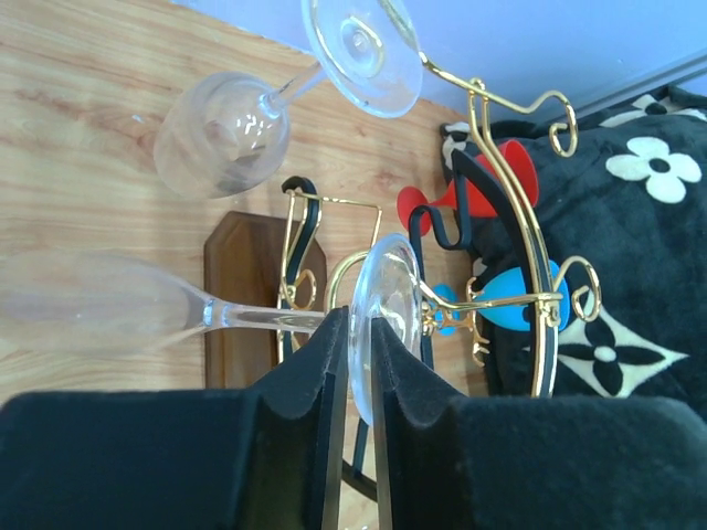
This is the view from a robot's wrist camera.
Pixel x=264, y=195 nearer to the lens than pixel x=402, y=180? (Y/N) Answer: Y
Now determine: pixel x=449, y=262 or pixel x=101, y=171, which is farther from the camera? Answer: pixel x=449, y=262
Camera distance of pixel x=379, y=288 (mm)? Just the number. Answer: 159
